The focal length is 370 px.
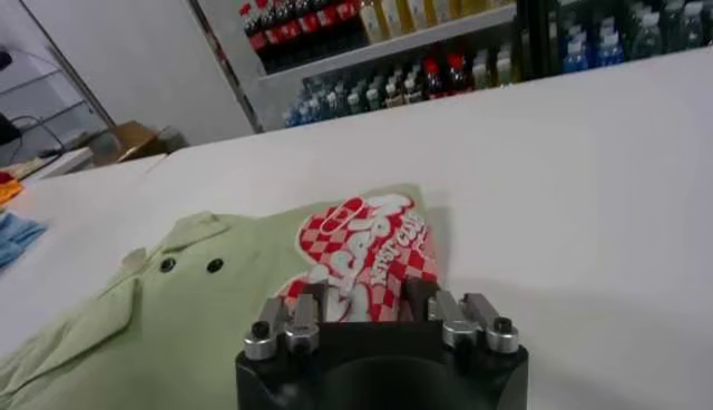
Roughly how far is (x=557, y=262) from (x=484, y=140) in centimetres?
16.5

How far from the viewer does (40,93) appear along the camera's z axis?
246.7 centimetres

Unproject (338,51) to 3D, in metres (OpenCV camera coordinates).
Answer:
(-0.074, -0.512, 1.205)

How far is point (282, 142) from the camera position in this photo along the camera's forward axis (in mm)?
542

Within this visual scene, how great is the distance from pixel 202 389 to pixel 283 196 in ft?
0.71

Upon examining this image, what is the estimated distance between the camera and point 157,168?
2.172ft

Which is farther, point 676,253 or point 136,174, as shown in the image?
point 136,174

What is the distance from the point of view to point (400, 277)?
23.0 cm

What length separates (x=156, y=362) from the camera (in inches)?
10.18

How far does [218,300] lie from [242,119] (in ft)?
6.89

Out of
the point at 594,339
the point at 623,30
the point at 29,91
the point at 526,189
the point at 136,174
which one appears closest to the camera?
the point at 594,339

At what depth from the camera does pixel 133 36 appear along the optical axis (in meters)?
2.06

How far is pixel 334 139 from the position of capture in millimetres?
482

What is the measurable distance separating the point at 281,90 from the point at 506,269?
147.3 centimetres

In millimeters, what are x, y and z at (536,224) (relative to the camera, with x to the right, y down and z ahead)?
(120, 12, 248)

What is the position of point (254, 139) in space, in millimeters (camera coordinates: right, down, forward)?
(-172, -108, 592)

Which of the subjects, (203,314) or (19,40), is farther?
(19,40)

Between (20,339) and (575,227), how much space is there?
50.8 cm

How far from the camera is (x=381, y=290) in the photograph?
223 mm

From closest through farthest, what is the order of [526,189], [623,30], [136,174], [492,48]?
[526,189], [136,174], [623,30], [492,48]

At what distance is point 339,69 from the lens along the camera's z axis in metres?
1.47

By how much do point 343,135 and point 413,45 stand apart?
75.3 centimetres

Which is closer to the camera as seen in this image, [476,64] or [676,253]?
[676,253]
